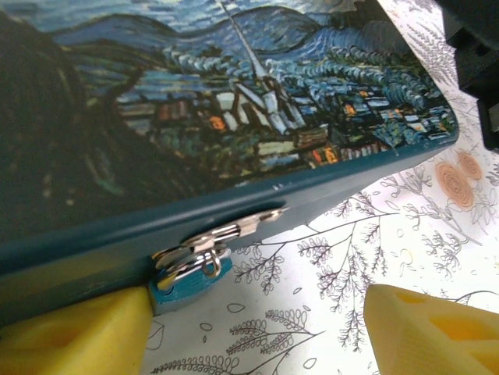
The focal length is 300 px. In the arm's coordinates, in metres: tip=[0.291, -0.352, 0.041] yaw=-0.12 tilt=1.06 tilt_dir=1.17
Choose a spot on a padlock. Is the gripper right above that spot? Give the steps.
Padlock: at (185, 288)
Where the gripper would land: (228, 311)
Offset right in the image: about -0.023 m
Offset up in the image: about 0.001 m
Image right, in the arm's axes = (cos(yaw), sin(yaw)) = (cos(-0.12), sin(-0.12)) = (0.993, -0.120)
Image up, in the arm's axes = (-sin(yaw), cos(yaw)) = (0.120, 0.993)
Move = offset right * image right + offset up * image up = -0.023 * (0.993, -0.120) + 0.001 * (0.120, 0.993) = (-0.023, 0.004) m
New position = tip + move = (0.291, -0.352) + (-0.023, 0.004) = (0.268, -0.348) m
Distance to move = sqrt((-0.023)^2 + 0.004^2) = 0.023 m
Lined up (within 0.02 m)? 0.023 >= 0.02, so no
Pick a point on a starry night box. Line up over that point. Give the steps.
Starry night box: at (234, 118)
Where the gripper would land: (228, 311)
Offset right in the image: about -0.028 m
Offset up in the image: about 0.023 m
Image right, in the arm's axes = (cos(yaw), sin(yaw)) = (cos(-0.12), sin(-0.12)) = (0.993, -0.120)
Image up, in the arm's axes = (-sin(yaw), cos(yaw)) = (0.120, 0.993)
Move = offset right * image right + offset up * image up = -0.028 * (0.993, -0.120) + 0.023 * (0.120, 0.993) = (-0.025, 0.026) m
New position = tip + move = (0.291, -0.352) + (-0.025, 0.026) = (0.266, -0.326) m
Distance to move = sqrt((-0.025)^2 + 0.026^2) = 0.036 m
Lined up before the move (within 0.02 m)? 0.036 >= 0.02, so no
